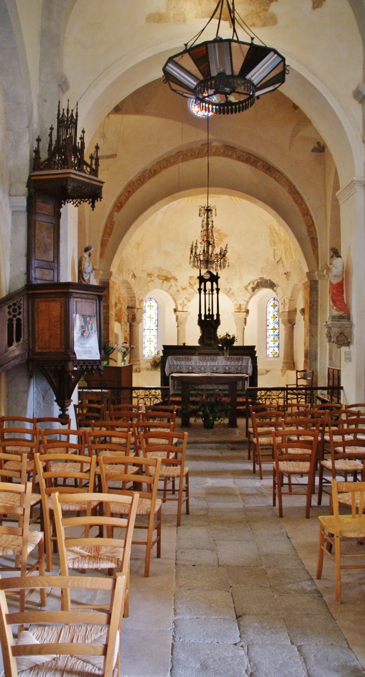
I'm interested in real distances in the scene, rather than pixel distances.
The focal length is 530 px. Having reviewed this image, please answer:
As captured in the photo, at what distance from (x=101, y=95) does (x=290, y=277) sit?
11.9 m

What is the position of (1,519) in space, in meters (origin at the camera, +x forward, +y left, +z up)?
(4.62, 1.59, -1.59)

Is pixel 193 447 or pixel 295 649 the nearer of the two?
pixel 295 649

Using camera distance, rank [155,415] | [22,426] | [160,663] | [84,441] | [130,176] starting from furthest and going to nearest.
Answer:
[130,176] > [22,426] > [155,415] > [84,441] > [160,663]

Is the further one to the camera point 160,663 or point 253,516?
point 253,516

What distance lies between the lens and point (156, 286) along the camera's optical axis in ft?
71.4

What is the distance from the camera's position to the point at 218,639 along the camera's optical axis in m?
2.90

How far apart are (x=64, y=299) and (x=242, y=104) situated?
3.63 m

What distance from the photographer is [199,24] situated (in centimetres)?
932

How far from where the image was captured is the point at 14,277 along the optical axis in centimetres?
762

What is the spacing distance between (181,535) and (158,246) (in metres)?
17.9

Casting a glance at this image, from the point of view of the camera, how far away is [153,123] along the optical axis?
13805 mm

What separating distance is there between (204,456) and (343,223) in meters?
5.15

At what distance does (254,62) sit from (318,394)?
30.5 ft

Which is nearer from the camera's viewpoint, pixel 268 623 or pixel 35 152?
pixel 268 623

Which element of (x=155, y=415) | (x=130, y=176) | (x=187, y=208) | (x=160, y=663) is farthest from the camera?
(x=187, y=208)

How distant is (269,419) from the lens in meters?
12.1

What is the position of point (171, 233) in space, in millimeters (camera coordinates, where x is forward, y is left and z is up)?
(21750, 465, 4338)

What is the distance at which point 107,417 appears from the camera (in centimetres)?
711

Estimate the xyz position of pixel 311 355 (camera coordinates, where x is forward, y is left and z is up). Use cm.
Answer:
(1547, -378, -50)

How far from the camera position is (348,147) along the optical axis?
9398 millimetres

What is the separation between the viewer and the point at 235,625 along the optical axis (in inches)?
120

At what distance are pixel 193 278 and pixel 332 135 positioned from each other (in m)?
12.4
